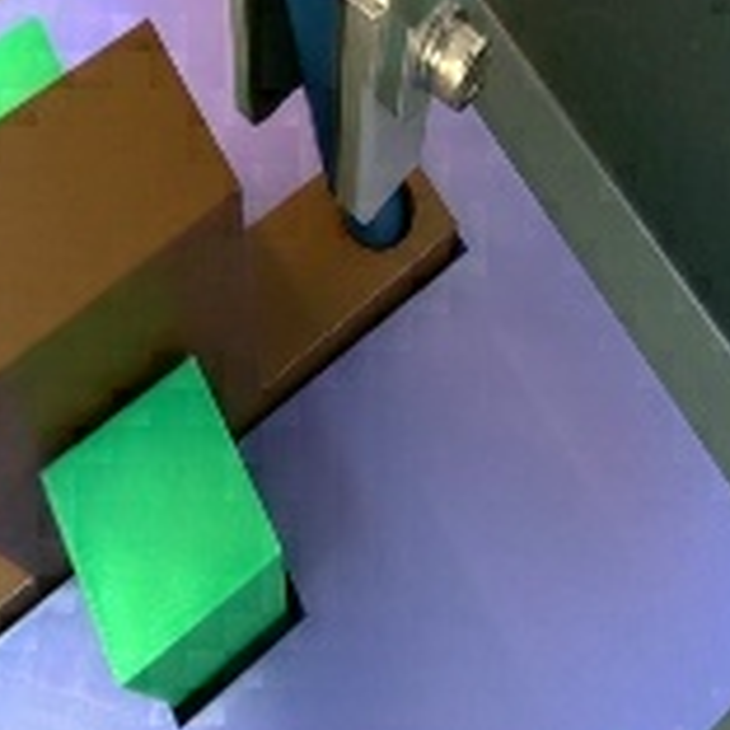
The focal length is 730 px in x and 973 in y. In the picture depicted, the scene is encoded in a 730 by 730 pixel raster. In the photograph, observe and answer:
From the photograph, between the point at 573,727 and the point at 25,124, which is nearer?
the point at 25,124

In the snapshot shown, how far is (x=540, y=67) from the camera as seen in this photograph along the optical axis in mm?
279

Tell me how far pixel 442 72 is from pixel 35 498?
0.300ft

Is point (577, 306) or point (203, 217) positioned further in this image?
point (577, 306)

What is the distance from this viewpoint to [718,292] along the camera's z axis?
0.26 metres

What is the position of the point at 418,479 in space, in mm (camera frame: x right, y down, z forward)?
(12, 20, 181)

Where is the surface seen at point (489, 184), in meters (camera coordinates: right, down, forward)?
(0.034, -0.038, 0.204)

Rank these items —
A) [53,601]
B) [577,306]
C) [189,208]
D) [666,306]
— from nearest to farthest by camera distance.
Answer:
[189,208] → [53,601] → [577,306] → [666,306]

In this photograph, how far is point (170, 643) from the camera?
0.380 feet

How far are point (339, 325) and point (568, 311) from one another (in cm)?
6.1

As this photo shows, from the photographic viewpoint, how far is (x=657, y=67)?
0.805ft

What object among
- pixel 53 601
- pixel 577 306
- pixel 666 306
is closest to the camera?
pixel 53 601

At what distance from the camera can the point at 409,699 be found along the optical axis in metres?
0.17

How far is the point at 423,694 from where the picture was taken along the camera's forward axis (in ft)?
0.55

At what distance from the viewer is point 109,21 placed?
0.21 meters

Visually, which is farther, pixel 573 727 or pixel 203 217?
pixel 573 727

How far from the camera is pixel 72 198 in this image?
10.6 cm

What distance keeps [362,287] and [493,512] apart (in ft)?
0.17

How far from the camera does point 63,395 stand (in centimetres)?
11.4

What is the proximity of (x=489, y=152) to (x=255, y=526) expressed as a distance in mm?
120

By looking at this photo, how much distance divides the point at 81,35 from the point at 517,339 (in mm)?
143

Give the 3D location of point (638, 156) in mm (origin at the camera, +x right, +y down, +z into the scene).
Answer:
(95, -55, 261)

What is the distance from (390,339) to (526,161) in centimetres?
10.9
